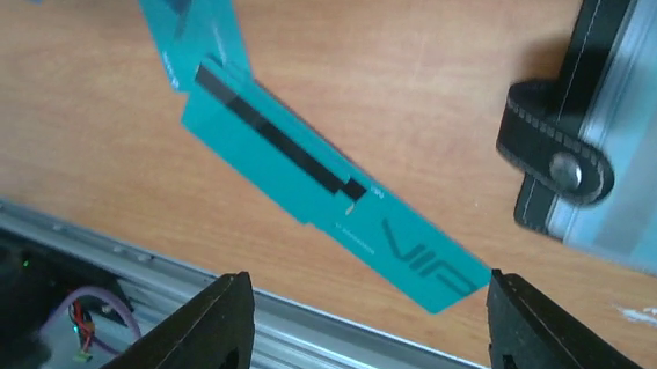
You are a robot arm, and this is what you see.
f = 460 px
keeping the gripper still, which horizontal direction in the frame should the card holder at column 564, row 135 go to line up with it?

left

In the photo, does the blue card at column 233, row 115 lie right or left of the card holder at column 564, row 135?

left

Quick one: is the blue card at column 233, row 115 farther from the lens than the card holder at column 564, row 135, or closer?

farther

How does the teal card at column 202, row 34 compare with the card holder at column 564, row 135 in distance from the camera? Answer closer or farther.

farther

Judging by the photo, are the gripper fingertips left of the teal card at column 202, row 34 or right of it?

right

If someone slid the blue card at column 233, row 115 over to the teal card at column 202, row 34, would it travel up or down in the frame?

up

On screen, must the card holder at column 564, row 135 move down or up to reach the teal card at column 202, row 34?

up

